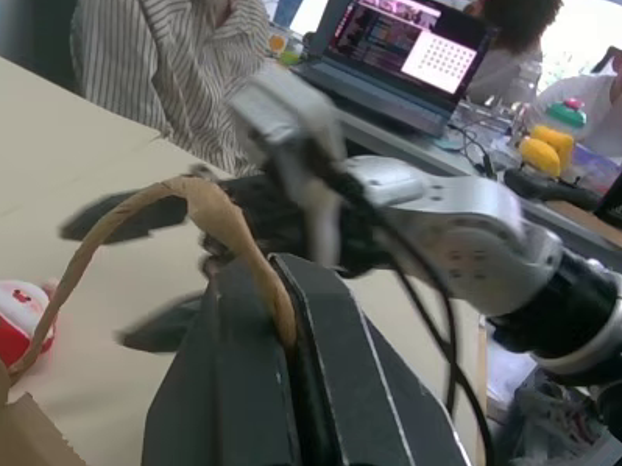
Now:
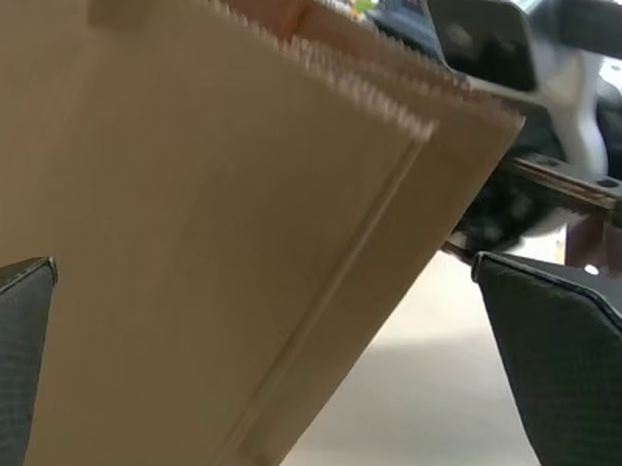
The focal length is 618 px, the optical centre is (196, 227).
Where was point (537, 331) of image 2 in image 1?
on the gripper
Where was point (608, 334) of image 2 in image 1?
on the gripper
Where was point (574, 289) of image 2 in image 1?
on the gripper
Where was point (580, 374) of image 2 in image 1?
on the gripper
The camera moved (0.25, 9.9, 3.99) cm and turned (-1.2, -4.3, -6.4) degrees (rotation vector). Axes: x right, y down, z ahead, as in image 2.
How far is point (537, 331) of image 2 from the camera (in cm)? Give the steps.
In image 1: it moves with the camera, so can't triangulate
Depth by eye ≈ 8.4 cm
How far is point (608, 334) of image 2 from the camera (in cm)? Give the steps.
In image 1: it moves with the camera, so can't triangulate
Depth by eye ≈ 6.9 cm
